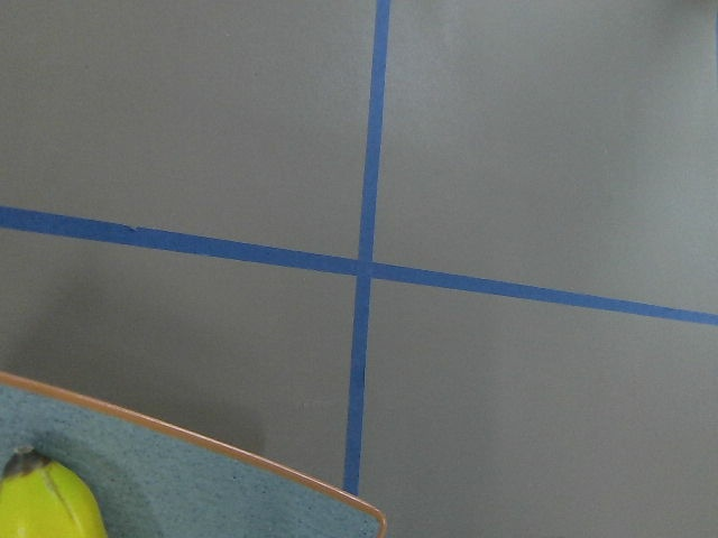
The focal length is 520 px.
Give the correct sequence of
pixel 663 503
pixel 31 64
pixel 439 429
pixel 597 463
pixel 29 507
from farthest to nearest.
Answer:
pixel 663 503
pixel 597 463
pixel 439 429
pixel 31 64
pixel 29 507

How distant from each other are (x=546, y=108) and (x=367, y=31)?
0.528 ft

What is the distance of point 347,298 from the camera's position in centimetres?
31.7

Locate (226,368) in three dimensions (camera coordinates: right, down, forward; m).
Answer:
(-0.072, 0.052, 0.281)

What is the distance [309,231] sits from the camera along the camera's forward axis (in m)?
0.31

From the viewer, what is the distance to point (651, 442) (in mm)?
432

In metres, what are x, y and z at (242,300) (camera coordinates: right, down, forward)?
(-0.064, 0.016, 0.288)

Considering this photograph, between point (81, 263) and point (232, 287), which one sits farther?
point (232, 287)

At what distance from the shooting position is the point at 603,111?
440 mm

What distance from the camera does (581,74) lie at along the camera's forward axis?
43.2 cm

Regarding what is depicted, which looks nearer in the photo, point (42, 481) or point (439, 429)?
point (42, 481)

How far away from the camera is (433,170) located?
0.35m

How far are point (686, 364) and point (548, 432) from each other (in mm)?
176

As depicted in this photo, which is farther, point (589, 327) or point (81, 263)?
point (589, 327)

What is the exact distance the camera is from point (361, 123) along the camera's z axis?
1.091 ft

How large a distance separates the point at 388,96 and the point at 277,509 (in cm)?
25.4

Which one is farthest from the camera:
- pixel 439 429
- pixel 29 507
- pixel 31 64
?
pixel 439 429

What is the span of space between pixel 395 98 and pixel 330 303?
0.14m

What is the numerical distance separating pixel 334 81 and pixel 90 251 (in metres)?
0.17

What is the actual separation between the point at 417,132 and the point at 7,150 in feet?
0.77

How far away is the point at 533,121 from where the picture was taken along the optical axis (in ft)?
1.32

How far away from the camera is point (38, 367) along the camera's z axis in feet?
0.79

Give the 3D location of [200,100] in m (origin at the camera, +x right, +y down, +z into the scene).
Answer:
(-0.088, -0.094, 0.287)
